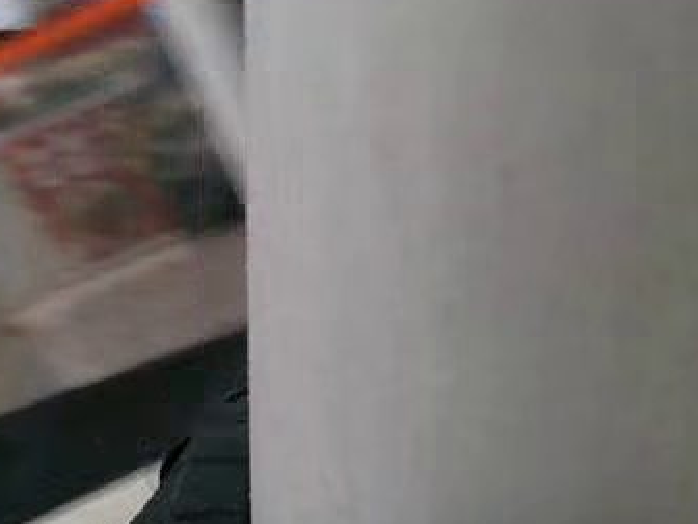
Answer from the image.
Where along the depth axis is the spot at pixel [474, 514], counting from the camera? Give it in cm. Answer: Roughly 5.2 centimetres.
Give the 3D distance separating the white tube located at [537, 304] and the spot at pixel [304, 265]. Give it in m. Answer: Roughly 0.015 metres.
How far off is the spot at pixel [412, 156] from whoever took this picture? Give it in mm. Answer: Roughly 53 millimetres.
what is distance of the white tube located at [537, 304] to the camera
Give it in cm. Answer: Roughly 5.1 centimetres.
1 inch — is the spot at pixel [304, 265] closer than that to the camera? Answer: Nope.
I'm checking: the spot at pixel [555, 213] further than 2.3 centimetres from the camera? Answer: Yep.
